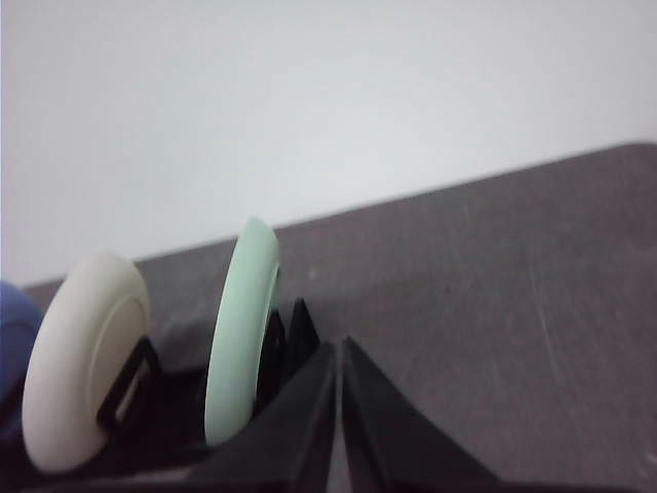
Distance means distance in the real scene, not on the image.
### Between the point at x=338, y=344 and the point at x=453, y=188, how far is it?
37.4 centimetres

### I need the actual distance from the point at x=209, y=171 to the point at x=382, y=80, not the on-screen one.
31.4 centimetres

### How far apart, point to point, are the point at x=239, y=201 and the point at x=477, y=477?
76.3 centimetres

### Judging by depth only, is the point at x=477, y=477 nearer to the viewer than the point at x=239, y=201? Reply YES or NO.
YES

### Looking at this photo, what's the depth of the point at x=209, y=171?
77.2 centimetres

